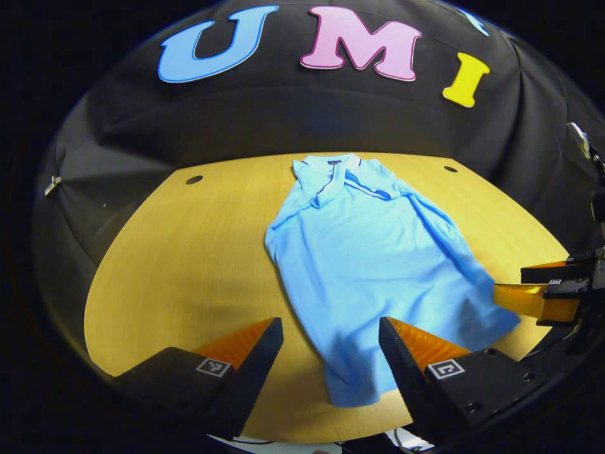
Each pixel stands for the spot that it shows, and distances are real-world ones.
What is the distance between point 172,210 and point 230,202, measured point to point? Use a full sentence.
The distance from point 172,210 to point 230,202 is 15.0 cm.

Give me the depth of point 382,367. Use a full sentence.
Along the camera's viewing axis, point 382,367 is 14.0 cm out.

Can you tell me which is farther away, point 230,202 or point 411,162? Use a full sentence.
Depth comparison of point 230,202 and point 411,162: the farther is point 411,162.

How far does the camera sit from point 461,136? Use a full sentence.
The depth of point 461,136 is 54.6 cm.

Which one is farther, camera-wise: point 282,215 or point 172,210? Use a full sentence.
Of point 282,215 and point 172,210, the one with the larger depth is point 172,210.

